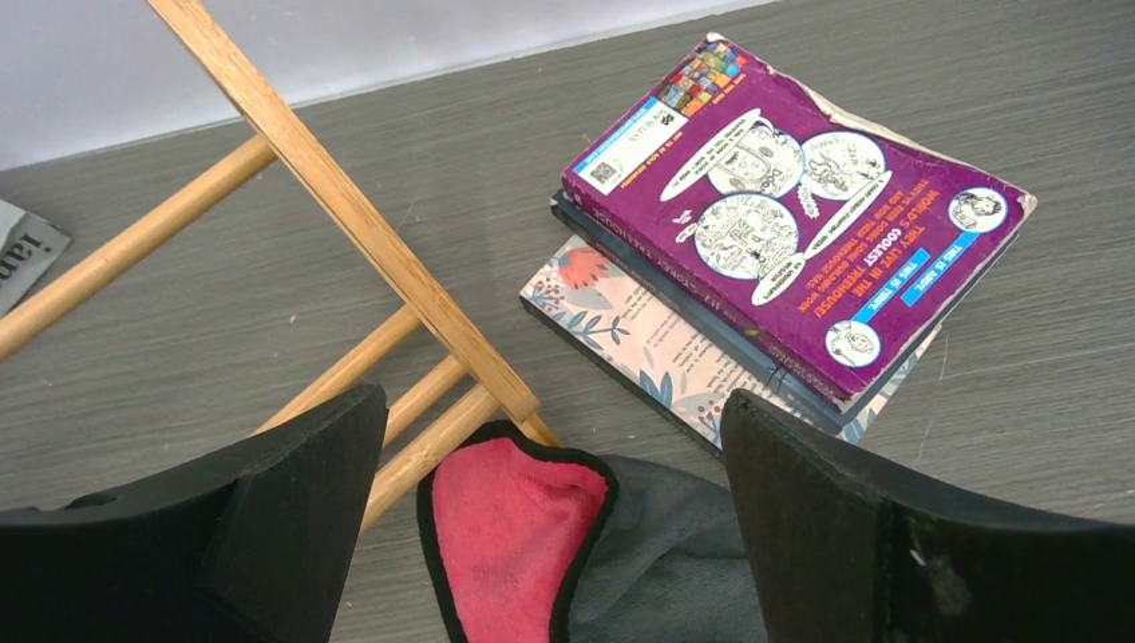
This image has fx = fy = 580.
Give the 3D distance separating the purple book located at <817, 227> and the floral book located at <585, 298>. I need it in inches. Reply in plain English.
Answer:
The distance from the purple book located at <817, 227> to the floral book located at <585, 298> is 5.1 in.
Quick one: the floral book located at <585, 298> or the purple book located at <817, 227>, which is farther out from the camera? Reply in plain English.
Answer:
Between the purple book located at <817, 227> and the floral book located at <585, 298>, the more distant from the lens is the floral book.
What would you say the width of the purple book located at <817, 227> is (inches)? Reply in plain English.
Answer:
Width-wise, the purple book located at <817, 227> comes in at 5.1 in.
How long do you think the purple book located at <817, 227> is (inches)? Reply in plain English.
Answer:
The longest side of the purple book located at <817, 227> is approximately 7.8 in.
